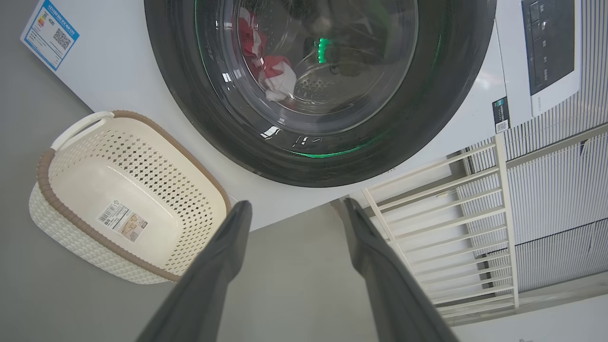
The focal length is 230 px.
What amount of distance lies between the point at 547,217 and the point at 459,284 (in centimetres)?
95.3

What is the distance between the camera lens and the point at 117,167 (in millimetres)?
479

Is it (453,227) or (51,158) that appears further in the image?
(453,227)

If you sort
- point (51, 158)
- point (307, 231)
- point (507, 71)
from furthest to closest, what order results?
point (307, 231), point (507, 71), point (51, 158)

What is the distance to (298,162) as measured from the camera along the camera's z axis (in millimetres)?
444

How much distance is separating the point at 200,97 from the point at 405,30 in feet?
1.123

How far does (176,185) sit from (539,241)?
9.108ft

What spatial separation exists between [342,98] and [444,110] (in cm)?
18.5

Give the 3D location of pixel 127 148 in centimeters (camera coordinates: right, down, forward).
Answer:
(-35.9, -7.0, 46.2)

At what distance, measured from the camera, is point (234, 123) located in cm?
40.9

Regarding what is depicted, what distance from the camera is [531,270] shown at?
2.197 m

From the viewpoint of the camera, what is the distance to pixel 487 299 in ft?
7.348

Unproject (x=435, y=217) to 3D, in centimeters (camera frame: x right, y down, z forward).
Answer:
(99.5, 25.9, 172.5)

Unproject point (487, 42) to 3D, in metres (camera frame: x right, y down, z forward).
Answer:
(0.244, -0.187, 0.293)

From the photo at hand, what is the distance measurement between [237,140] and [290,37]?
9.28 inches

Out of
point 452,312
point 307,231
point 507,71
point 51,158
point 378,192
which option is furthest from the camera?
point 452,312

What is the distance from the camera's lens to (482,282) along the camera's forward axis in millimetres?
2099

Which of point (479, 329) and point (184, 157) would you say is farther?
point (479, 329)

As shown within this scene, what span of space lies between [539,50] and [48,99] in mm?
863

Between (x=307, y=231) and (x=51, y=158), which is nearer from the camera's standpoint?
(x=51, y=158)

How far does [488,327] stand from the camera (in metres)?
2.509

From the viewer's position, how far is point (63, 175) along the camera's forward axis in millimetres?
389

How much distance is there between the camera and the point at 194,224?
54.6 centimetres
